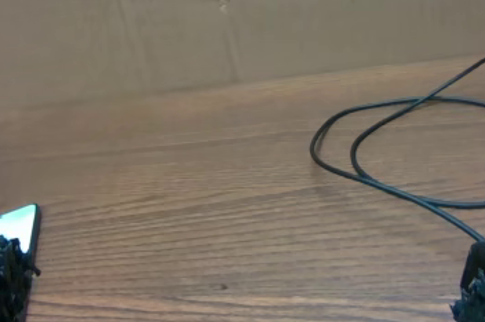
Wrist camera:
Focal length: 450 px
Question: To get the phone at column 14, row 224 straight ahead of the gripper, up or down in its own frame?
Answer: down

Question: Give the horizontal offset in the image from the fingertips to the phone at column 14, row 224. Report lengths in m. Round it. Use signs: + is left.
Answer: 0.23

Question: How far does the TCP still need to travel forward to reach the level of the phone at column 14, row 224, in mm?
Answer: 268

